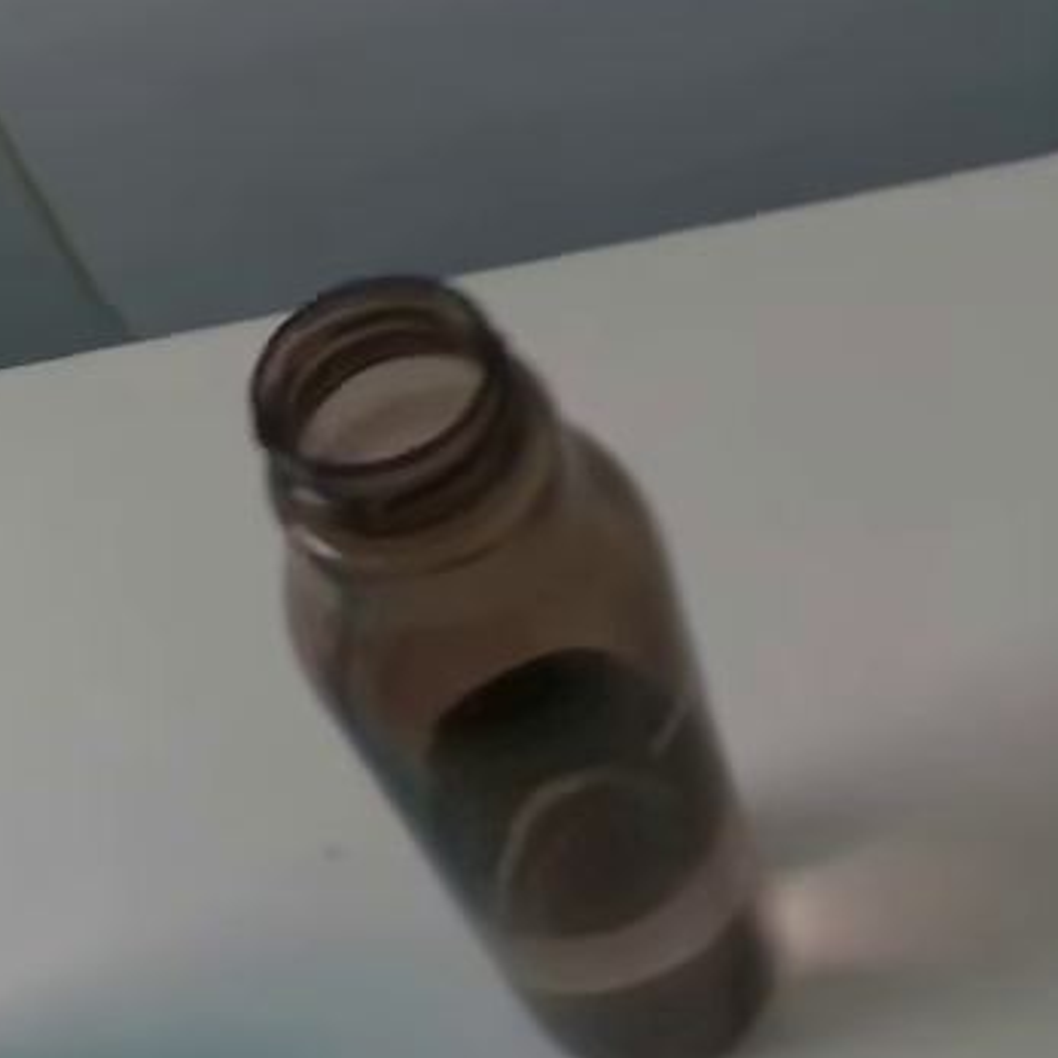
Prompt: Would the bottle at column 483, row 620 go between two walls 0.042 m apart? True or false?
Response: False

